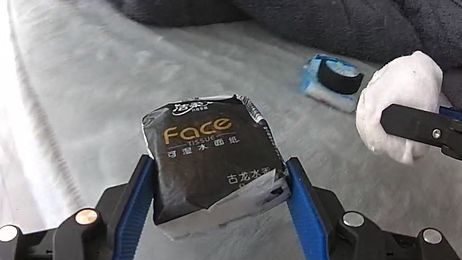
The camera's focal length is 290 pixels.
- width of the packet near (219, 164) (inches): 1.9
